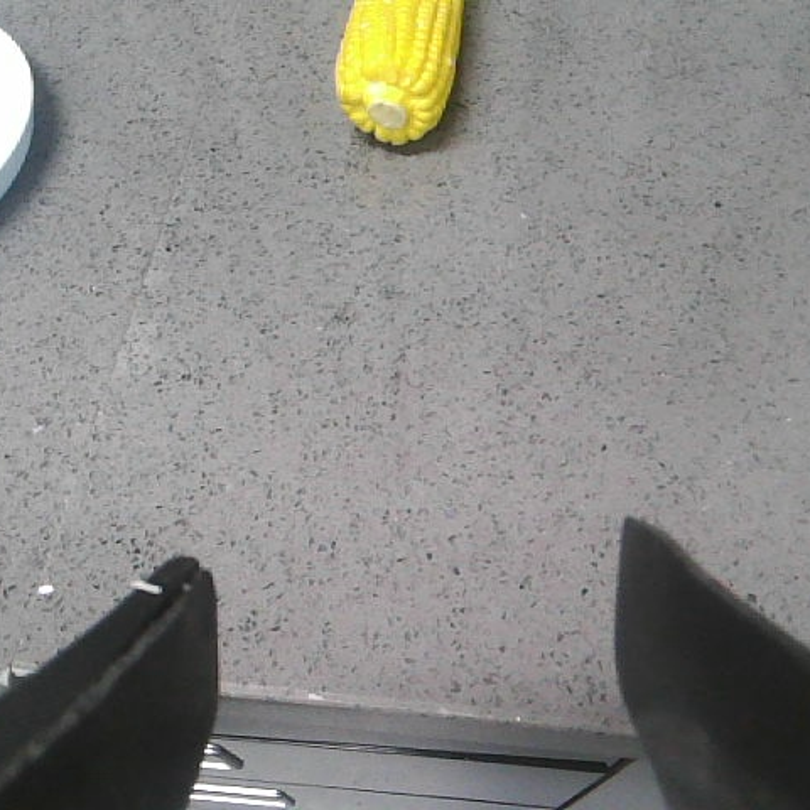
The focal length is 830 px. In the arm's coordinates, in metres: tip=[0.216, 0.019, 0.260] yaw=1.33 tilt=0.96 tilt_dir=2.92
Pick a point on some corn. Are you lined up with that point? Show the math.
Corn: pixel (400, 43)
Going straight down, the gripper lands at: (449, 793)
Error right in the image ≈ -0.008 m
Error up in the image ≈ 0.283 m
Image right, in the arm's axes = (cos(yaw), sin(yaw)) = (cos(1.33), sin(1.33)) = (0.238, 0.971)
Image up, in the arm's axes = (-sin(yaw), cos(yaw)) = (-0.971, 0.238)
Move = error right × image right + error up × image up = -0.008 × (0.238, 0.971) + 0.283 × (-0.971, 0.238) = (-0.277, 0.060) m
New position = tip + move = (0.216, 0.019) + (-0.277, 0.060) = (-0.061, 0.079) m
Distance to move = √((-0.277)² + 0.060²) = 0.283 m
Lined up (within 0.02 m)? 0.283 ≥ 0.02, so no
